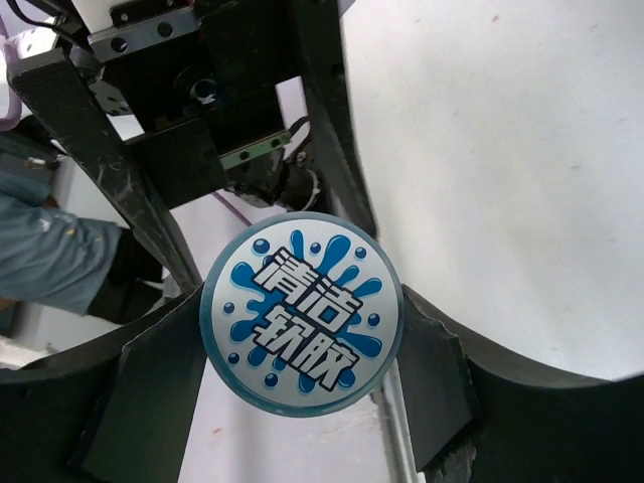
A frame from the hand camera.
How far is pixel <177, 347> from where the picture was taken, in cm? Approximately 10.7cm
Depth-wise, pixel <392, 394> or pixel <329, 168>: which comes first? Pixel <329, 168>
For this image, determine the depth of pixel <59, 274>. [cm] Approximately 127.0cm
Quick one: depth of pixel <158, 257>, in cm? Approximately 17.9cm
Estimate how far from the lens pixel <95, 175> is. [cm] Approximately 16.3cm
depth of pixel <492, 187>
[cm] Approximately 36.6cm
